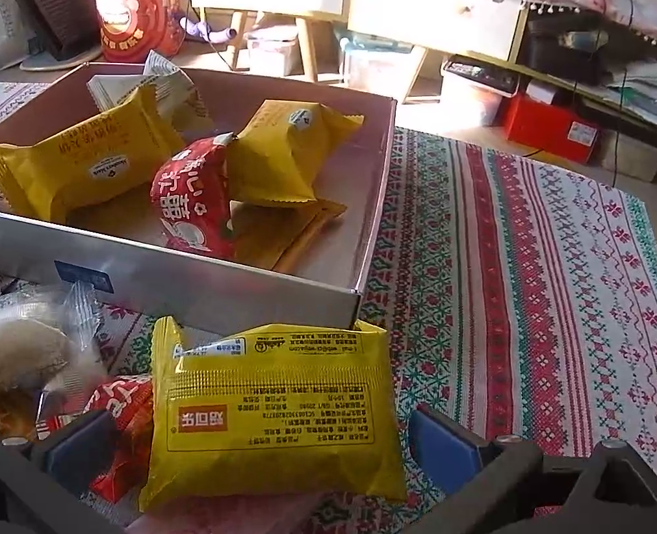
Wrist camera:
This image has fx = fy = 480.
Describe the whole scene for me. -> A gripper is positioned around a yellow packet with Chinese printing, in front of an open box that holds more yellow packets and a red one. Other wrapped items lie to the left, including a red packet and something in clear plastic. Behind them are furniture with wooden legs, storage containers and a red box in a sunlit room.
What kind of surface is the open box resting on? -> A patterned cloth
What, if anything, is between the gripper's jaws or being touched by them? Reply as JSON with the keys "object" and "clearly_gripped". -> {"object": "yellow snack packet", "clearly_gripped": false}
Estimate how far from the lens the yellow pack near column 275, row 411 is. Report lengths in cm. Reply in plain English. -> 13.0 cm or so.
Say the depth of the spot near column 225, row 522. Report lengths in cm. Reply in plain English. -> Depth: 12.9 cm.
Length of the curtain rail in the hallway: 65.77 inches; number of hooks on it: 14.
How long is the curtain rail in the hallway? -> 65.77 inches
